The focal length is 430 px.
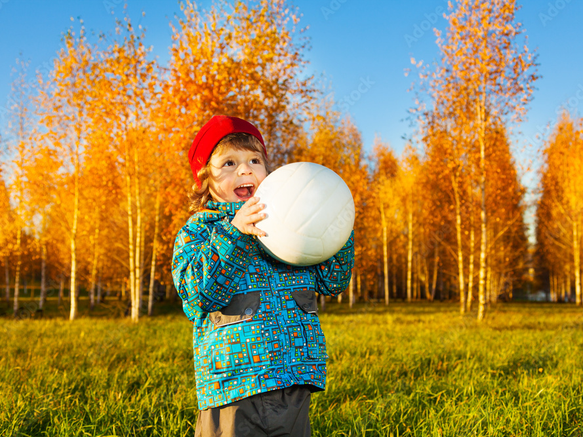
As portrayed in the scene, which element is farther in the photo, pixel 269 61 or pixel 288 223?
pixel 269 61

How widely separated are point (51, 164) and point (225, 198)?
13.8m

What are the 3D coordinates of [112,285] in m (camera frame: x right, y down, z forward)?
(-12.32, 4.61, 29.37)

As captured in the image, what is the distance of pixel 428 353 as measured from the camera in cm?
608

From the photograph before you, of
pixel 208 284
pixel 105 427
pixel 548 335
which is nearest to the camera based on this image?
pixel 208 284

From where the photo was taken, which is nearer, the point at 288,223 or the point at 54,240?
the point at 288,223

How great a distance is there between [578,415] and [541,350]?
327cm

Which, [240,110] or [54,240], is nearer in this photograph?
[240,110]

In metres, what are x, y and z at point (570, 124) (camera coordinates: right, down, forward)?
(17.19, -5.77, 26.28)

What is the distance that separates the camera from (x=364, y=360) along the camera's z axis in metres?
5.43

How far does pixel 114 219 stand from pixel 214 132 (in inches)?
769

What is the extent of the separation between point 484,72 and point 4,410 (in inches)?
541

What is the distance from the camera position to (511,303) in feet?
98.7

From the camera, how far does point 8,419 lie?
3.12m

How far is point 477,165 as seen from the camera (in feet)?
43.6

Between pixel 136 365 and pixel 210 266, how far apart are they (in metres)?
4.11

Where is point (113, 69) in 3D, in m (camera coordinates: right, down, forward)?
(-5.01, -4.20, 12.04)

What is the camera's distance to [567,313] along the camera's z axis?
17.6 metres

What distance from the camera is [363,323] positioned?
11736mm

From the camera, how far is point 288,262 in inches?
65.5

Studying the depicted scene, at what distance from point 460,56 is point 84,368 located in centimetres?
1297

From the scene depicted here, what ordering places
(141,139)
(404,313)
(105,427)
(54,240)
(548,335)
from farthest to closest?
1. (54,240)
2. (404,313)
3. (141,139)
4. (548,335)
5. (105,427)

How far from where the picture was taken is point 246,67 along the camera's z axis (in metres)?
10.3
